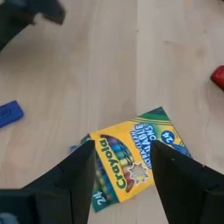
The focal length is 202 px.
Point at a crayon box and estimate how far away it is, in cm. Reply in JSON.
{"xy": [130, 157], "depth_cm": 20.3}
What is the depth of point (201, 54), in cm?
33.9
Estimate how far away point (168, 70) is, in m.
0.306
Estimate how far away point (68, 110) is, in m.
0.241
